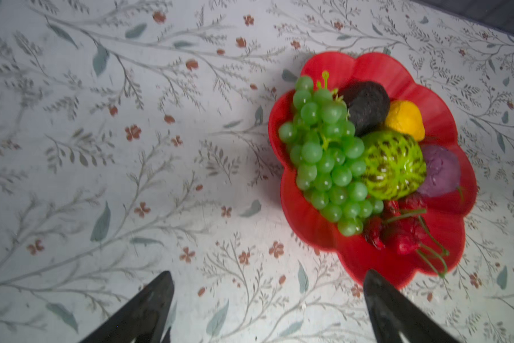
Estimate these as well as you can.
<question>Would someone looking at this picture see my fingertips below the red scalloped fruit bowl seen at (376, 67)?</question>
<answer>yes</answer>
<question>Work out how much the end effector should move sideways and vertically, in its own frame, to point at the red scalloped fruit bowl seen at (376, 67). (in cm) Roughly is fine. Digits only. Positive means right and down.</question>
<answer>14, -9</answer>
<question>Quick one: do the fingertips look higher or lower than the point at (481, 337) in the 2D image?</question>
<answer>higher</answer>
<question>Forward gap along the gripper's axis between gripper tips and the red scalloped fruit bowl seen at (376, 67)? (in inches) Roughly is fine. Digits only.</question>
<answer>8</answer>
